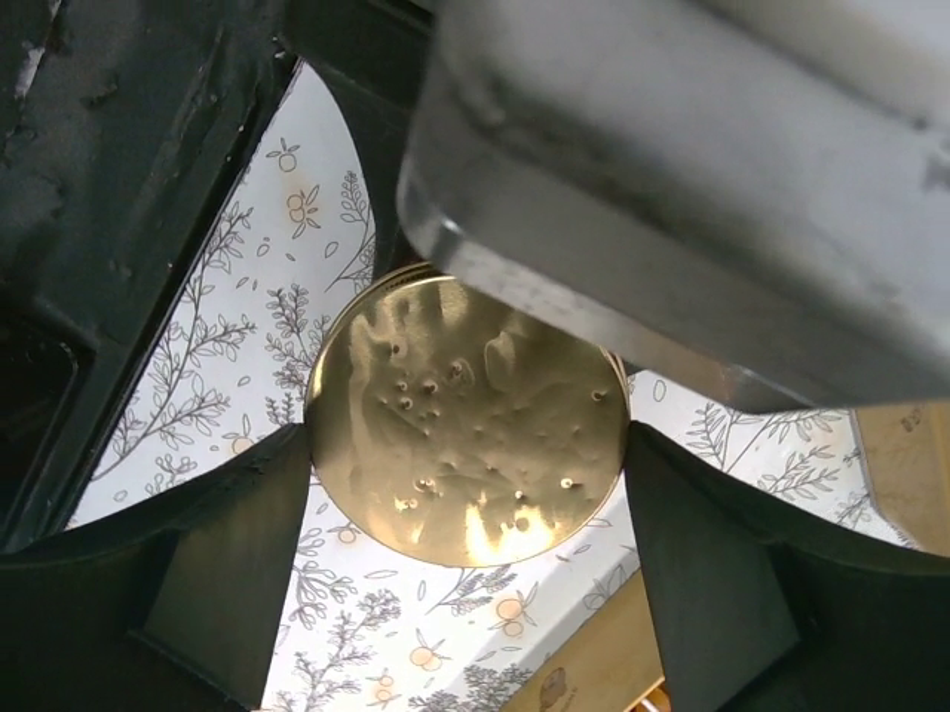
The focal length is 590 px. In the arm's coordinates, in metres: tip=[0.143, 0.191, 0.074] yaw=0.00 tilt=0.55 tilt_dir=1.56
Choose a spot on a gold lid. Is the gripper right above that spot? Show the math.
Gold lid: pixel (466, 423)
Spot straight below the gripper: (470, 437)
Offset right in the picture ≈ -0.001 m
Offset up in the picture ≈ 0.005 m
Picture right, in the arm's axes = (cos(yaw), sin(yaw)) = (cos(0.00), sin(0.00)) = (1.000, 0.000)
Picture up, in the arm's axes = (-sin(yaw), cos(yaw)) = (0.000, 1.000)
Move = offset right × picture right + offset up × picture up = -0.001 × (1.000, 0.000) + 0.005 × (0.000, 1.000) = (-0.001, 0.005) m
New position = tip + move = (0.143, 0.191) + (-0.001, 0.005) = (0.142, 0.196) m
Distance to move = √((-0.001)² + 0.005²) = 0.005 m
Lined up (within 0.02 m)? 0.005 < 0.02, so yes
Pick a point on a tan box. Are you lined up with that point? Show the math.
Tan box: pixel (604, 668)
Spot straight below the gripper: (470, 437)
Offset right in the picture ≈ 0.051 m
Offset up in the picture ≈ -0.117 m
Picture right, in the arm's axes = (cos(yaw), sin(yaw)) = (cos(0.00), sin(0.00)) = (1.000, 0.000)
Picture up, in the arm's axes = (-sin(yaw), cos(yaw)) = (0.000, 1.000)
Move = offset right × picture right + offset up × picture up = 0.051 × (1.000, 0.000) + (-0.117) × (0.000, 1.000) = (0.051, -0.117) m
New position = tip + move = (0.143, 0.191) + (0.051, -0.117) = (0.194, 0.074) m
Distance to move = √(0.051² + (-0.117)²) = 0.128 m
Lined up (within 0.02 m)? 0.128 ≥ 0.02, so no
